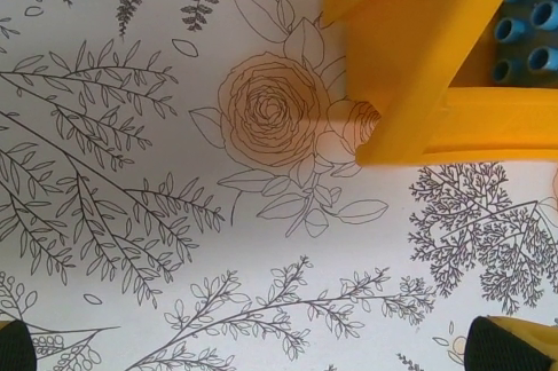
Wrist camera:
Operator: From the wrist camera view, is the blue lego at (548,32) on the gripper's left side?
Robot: no
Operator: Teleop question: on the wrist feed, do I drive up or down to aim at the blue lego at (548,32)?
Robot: up
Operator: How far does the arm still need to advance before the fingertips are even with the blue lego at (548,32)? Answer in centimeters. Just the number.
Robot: 9.1
